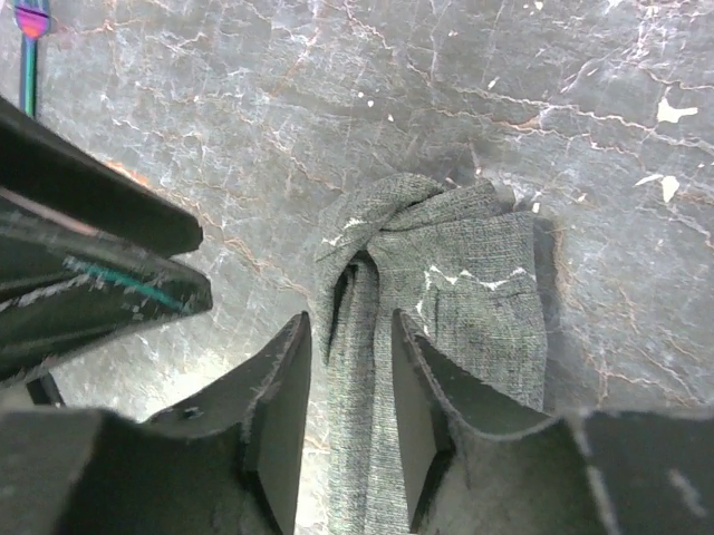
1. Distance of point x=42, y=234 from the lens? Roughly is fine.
5 inches
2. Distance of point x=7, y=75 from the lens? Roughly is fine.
16 inches
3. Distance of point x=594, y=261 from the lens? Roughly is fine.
7 inches
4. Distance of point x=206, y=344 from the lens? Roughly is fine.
11 inches
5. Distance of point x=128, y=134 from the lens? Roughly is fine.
12 inches
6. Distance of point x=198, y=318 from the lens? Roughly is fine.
11 inches
